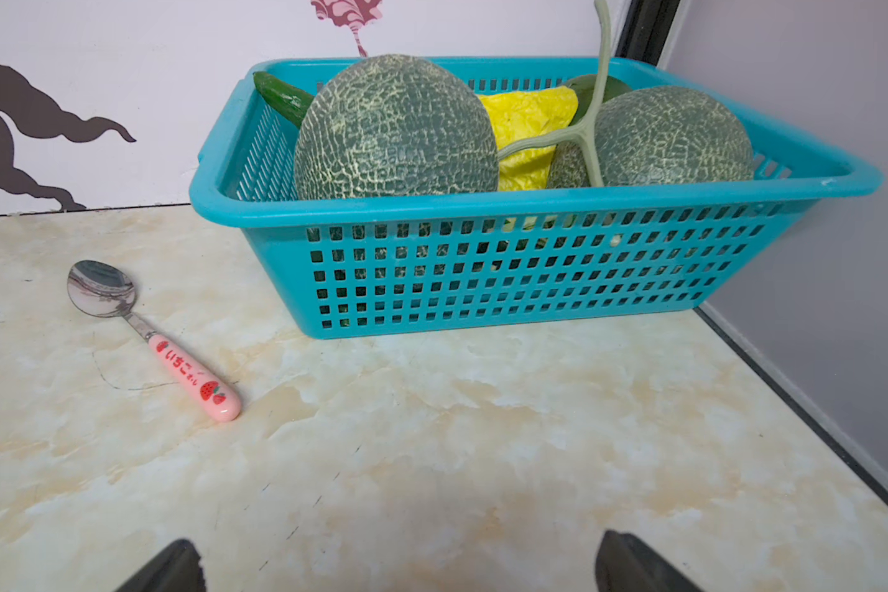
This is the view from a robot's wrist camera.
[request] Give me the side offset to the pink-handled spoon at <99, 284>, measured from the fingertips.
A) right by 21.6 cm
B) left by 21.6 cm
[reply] B
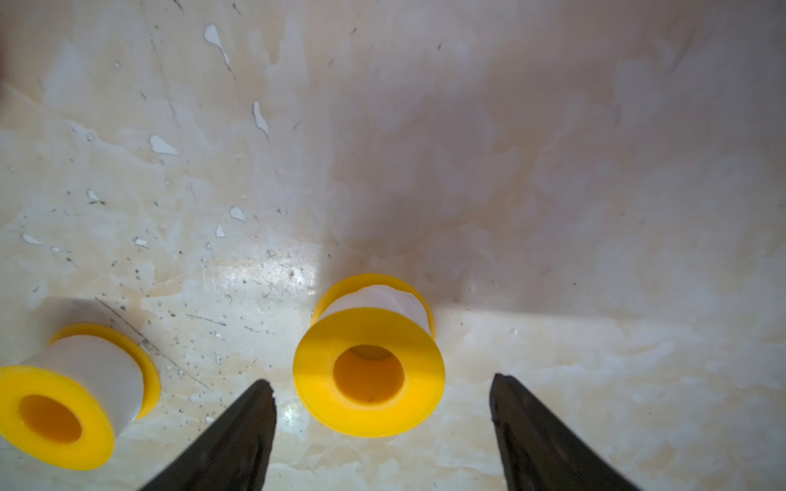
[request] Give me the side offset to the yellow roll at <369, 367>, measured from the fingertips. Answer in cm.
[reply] Left by 0.7 cm.
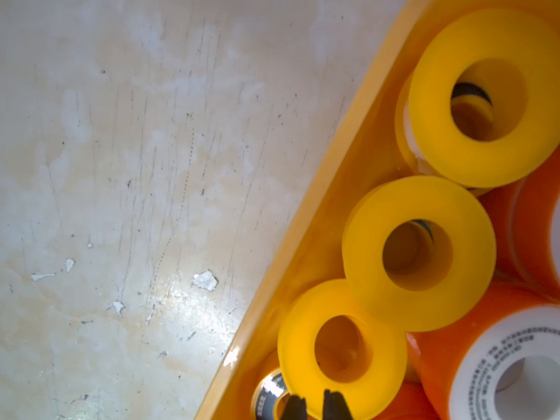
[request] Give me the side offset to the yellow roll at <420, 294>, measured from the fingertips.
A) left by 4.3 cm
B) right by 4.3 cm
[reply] B
